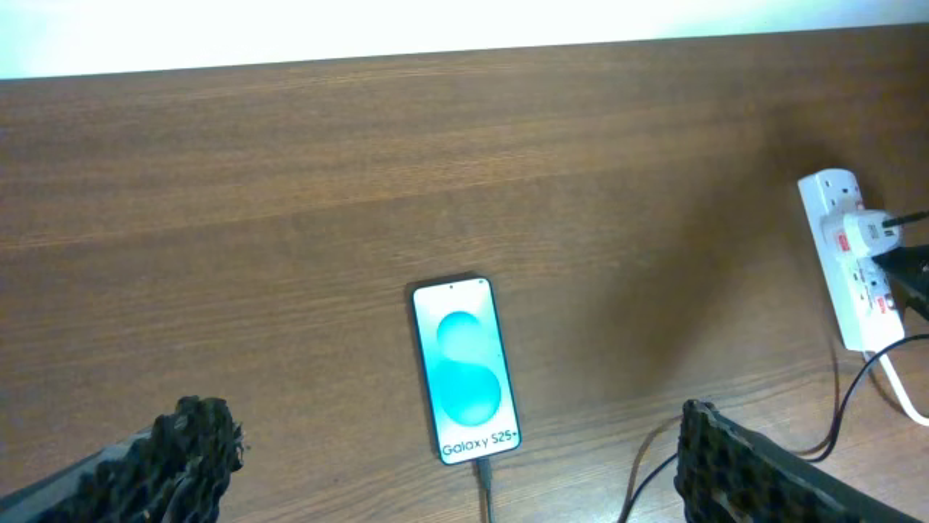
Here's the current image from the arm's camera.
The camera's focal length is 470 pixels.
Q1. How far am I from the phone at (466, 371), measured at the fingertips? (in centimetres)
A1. 33.5

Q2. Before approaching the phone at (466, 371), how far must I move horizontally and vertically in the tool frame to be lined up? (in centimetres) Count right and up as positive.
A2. [0.1, -20.2]

